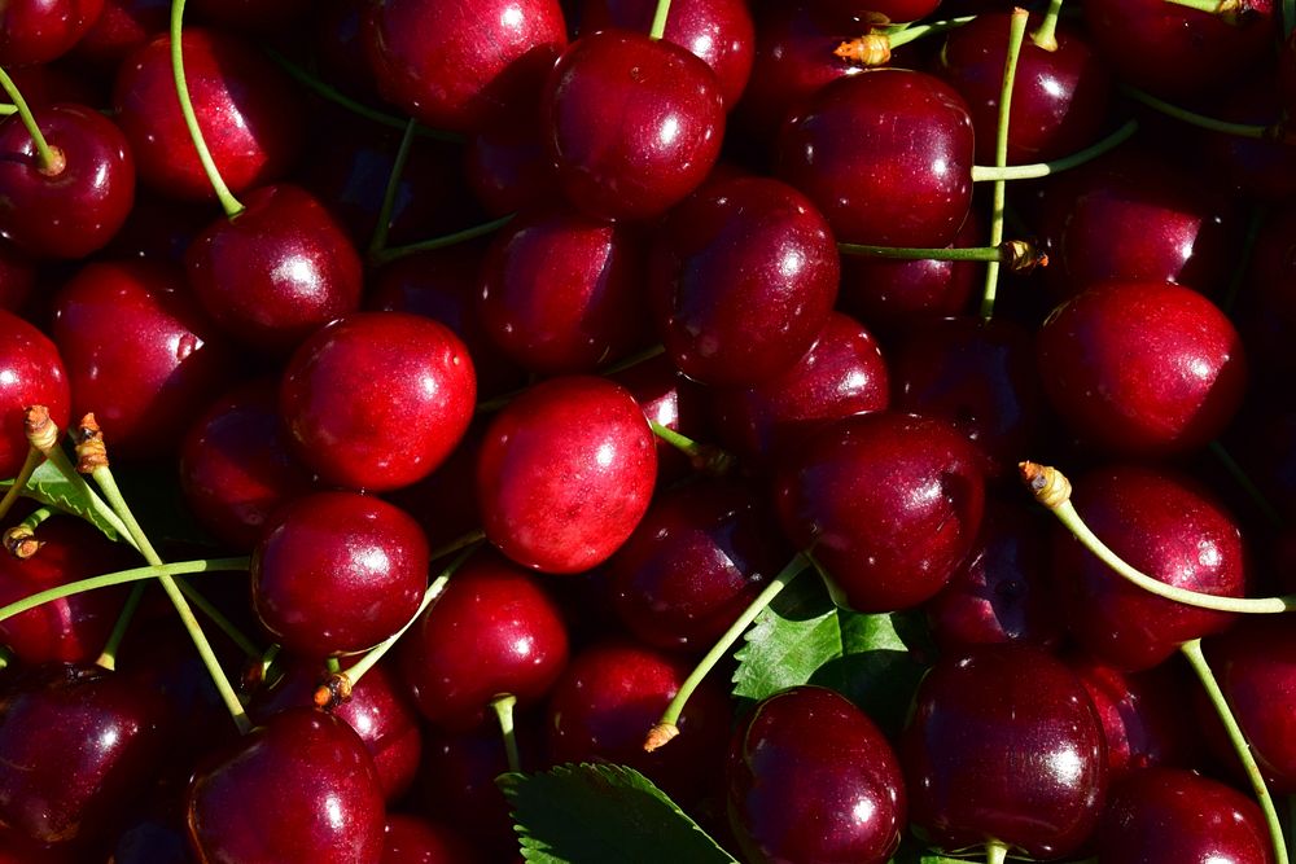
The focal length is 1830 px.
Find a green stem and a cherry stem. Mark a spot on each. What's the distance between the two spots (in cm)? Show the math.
Green stem: pixel (1002, 154), depth ≈ 22.2 cm
Cherry stem: pixel (719, 650), depth ≈ 20.9 cm
Difference across the image ≈ 6.8 cm
Depth difference = 22.2 - 20.9 = 1.3 cm
Straight-line distance = sqrt(difference across the image^2 + depth difference^2) = sqrt(6.8^2 + 1.3^2) = 6.9 cm
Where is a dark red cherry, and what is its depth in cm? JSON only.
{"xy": [884, 505], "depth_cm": 20.5}
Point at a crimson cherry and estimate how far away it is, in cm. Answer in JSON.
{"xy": [565, 474], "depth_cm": 20.6}
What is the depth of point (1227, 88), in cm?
22.8
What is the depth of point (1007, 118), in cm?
22.2
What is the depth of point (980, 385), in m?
0.218
